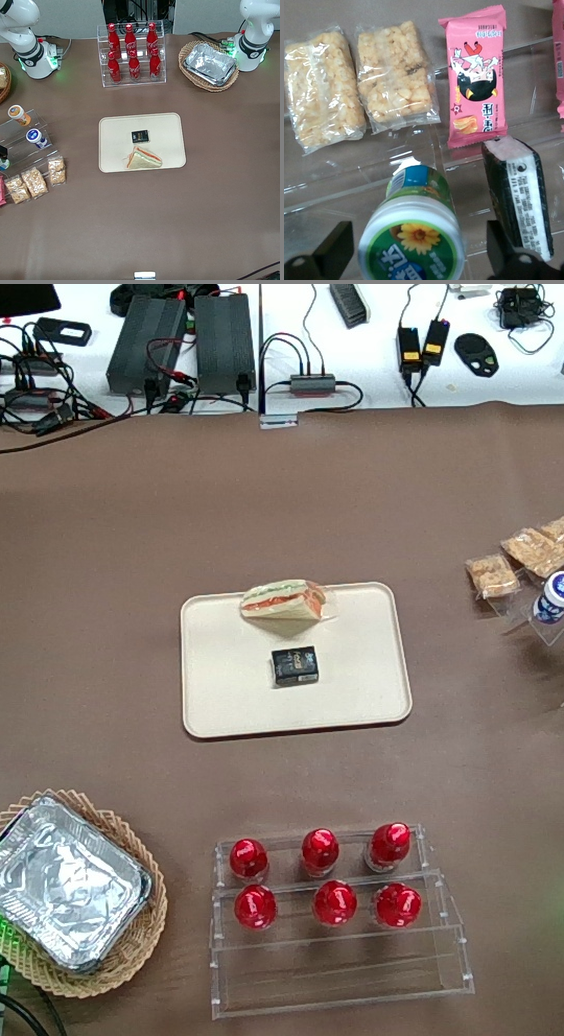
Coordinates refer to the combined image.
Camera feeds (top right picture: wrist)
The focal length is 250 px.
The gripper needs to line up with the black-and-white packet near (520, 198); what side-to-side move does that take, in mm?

right 60 mm

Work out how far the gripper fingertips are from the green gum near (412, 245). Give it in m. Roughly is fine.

around 0.04 m

